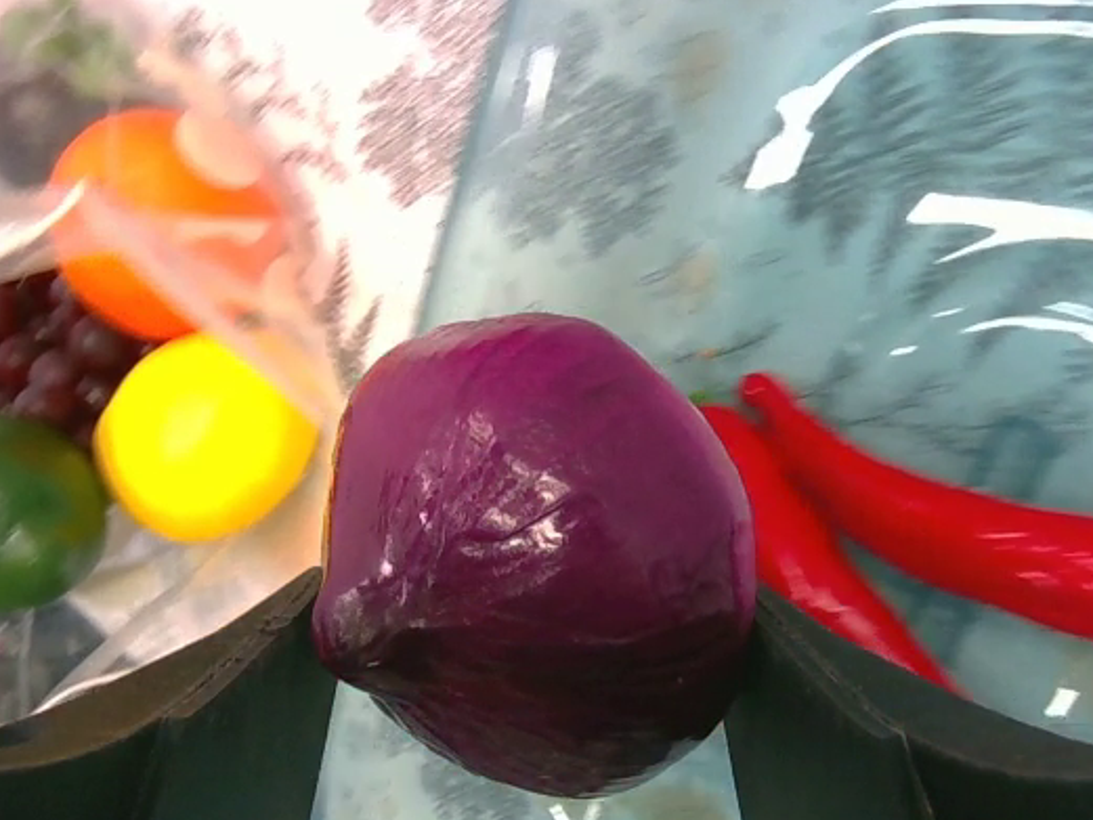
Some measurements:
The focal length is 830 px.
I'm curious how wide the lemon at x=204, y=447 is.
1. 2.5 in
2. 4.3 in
1.
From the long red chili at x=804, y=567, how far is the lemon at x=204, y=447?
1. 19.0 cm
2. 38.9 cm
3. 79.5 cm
1.
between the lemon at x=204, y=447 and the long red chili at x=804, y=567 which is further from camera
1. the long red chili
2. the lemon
2.
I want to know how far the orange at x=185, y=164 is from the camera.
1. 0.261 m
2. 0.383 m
1.
